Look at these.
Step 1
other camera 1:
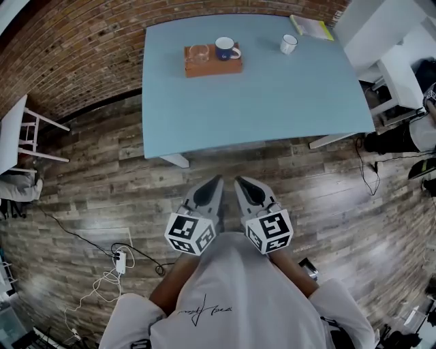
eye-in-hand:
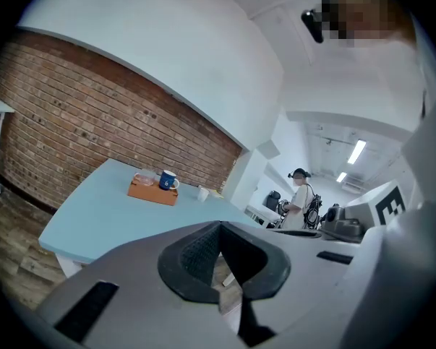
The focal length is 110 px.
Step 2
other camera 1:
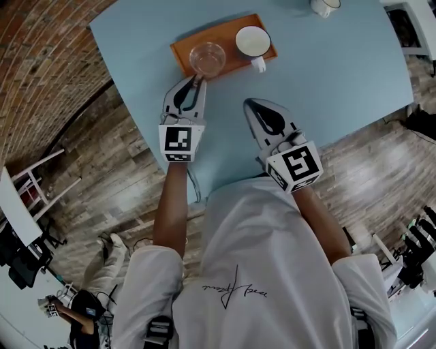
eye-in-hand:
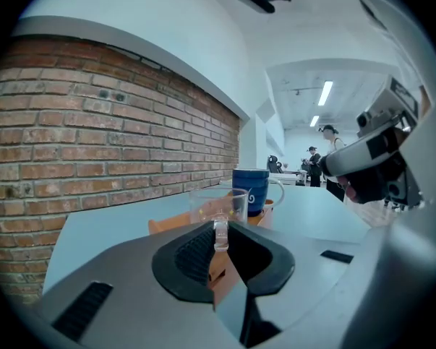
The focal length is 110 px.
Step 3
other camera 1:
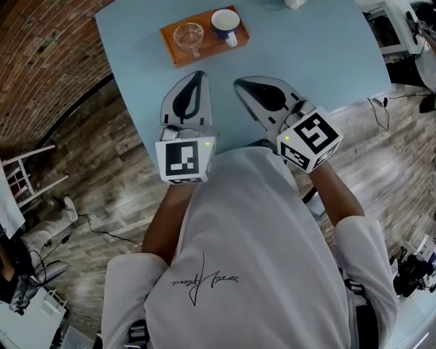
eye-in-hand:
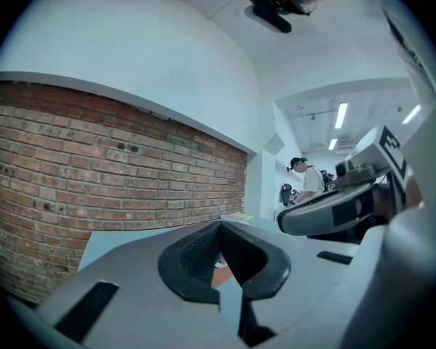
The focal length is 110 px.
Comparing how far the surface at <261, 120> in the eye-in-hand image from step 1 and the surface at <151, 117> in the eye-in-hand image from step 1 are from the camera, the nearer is the surface at <151, 117> in the eye-in-hand image from step 1.
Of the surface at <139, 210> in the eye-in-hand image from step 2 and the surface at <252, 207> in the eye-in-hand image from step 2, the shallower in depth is the surface at <252, 207> in the eye-in-hand image from step 2.
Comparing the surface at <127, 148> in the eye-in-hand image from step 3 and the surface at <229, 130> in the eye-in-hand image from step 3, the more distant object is the surface at <229, 130> in the eye-in-hand image from step 3.
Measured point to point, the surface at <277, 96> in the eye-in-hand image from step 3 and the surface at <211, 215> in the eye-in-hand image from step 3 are one thousand five hundred thirty-eight millimetres apart.
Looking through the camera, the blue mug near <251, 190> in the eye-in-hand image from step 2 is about one hundred eighty-four millimetres away.
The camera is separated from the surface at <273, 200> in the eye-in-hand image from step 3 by one thousand two hundred fifty-one millimetres.
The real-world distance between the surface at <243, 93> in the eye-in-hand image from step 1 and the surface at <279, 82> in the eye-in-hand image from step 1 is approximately nine hundred fifty-one millimetres.
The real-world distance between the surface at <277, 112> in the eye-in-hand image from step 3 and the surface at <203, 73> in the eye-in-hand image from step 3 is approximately nine hundred fifty-two millimetres.
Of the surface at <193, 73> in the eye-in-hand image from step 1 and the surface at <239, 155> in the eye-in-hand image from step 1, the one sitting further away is the surface at <239, 155> in the eye-in-hand image from step 1.
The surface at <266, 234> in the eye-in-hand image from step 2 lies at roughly seventy-seven millimetres from the camera.
